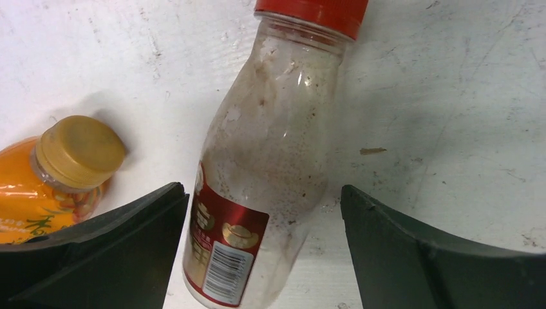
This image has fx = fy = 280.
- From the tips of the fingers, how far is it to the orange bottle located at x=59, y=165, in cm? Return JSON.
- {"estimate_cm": 11}
